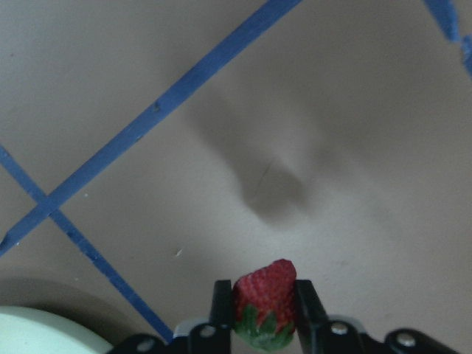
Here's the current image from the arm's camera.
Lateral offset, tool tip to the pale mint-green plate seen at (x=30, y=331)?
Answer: Something like 15.9 cm left.
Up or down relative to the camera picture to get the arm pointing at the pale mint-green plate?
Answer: Move down in the image.
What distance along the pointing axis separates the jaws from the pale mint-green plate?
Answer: 7.2 cm more.
